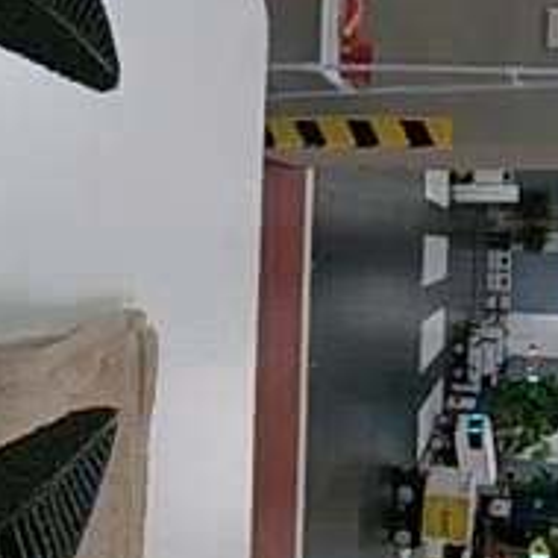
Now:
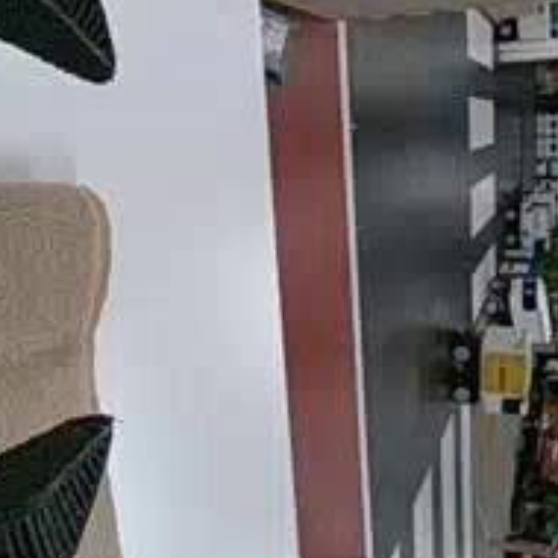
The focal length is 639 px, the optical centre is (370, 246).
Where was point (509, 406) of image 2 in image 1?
[451, 553]
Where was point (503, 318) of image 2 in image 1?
[448, 457]
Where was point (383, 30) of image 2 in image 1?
[348, 176]
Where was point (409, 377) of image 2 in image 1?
[351, 517]
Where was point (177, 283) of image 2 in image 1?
[166, 527]
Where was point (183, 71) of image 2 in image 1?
[192, 335]
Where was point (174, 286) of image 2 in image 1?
[163, 530]
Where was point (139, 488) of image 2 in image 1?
out of view
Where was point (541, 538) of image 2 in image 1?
out of view
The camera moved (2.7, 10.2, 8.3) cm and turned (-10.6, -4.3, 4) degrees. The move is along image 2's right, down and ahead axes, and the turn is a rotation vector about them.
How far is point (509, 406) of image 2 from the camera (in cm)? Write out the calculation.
In image 1: (451, 553)
Lens distortion: small
With the camera's turn undone = (451, 553) rotated by (10.6, 4.3, -4) degrees = (510, 413)
Disparity in y = 413 - 406 = 7 px, too small to triangulate
Estimated depth ~ 546.8 cm
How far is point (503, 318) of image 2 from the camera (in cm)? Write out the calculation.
In image 1: (448, 457)
Lens distortion: small
With the camera's turn undone = (448, 457) rotated by (10.6, 4.3, -4) degrees = (503, 327)
Disparity in y = 327 - 318 = 9 px, too small to triangulate
Estimated depth ~ 723.8 cm
